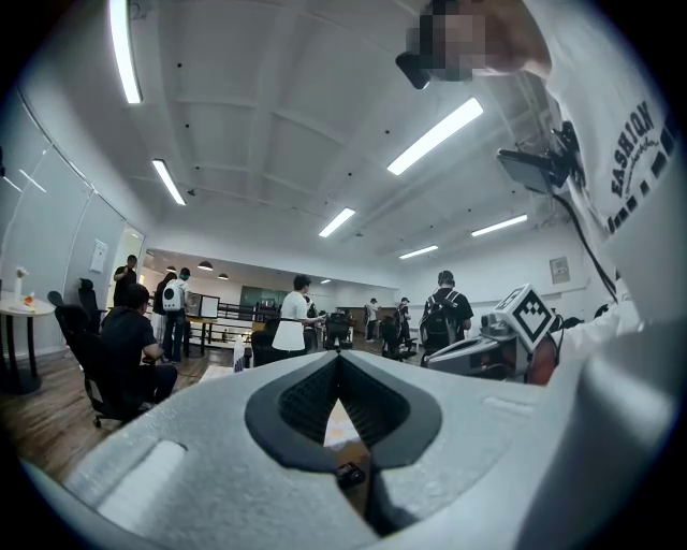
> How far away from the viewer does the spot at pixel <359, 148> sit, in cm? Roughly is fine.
around 227 cm
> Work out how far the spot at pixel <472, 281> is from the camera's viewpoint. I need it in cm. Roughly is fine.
around 384 cm
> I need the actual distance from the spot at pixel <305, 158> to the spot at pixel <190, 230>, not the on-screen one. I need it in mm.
around 3205 mm
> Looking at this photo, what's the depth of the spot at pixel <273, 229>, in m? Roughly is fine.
around 4.04 m
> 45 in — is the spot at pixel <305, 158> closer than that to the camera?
no
